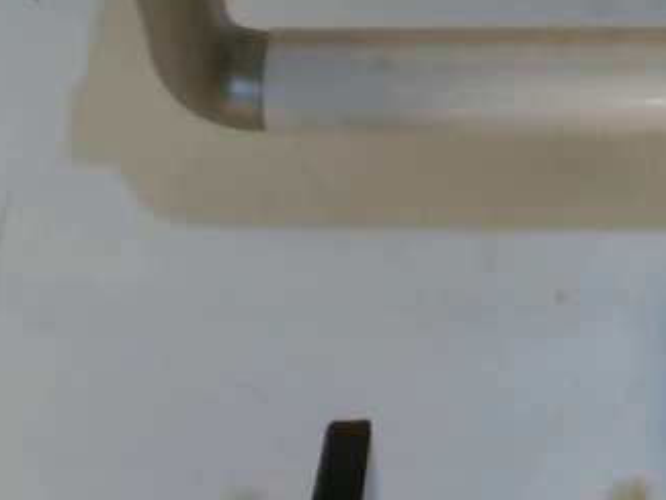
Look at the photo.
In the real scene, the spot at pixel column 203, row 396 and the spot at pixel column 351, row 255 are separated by 2 inches, point to point.
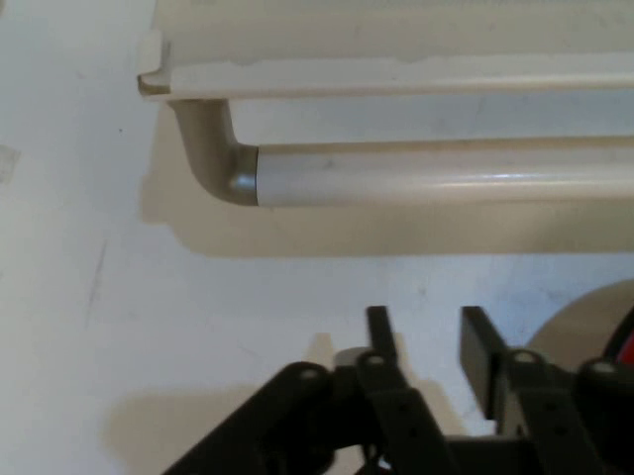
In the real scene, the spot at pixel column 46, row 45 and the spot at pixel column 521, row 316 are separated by 11 inches, point to point.
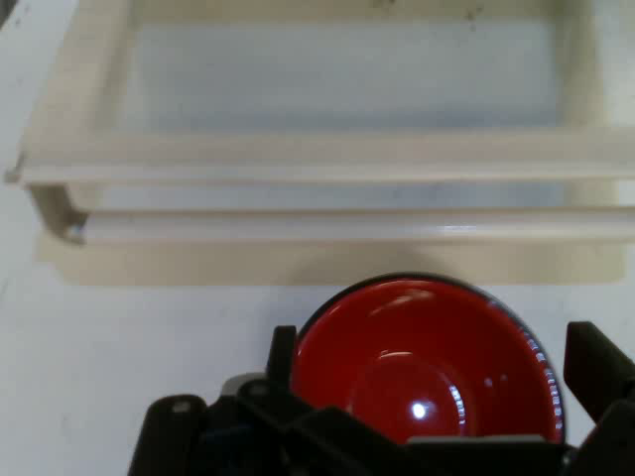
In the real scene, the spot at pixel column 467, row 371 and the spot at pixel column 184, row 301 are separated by 8 inches, point to point.
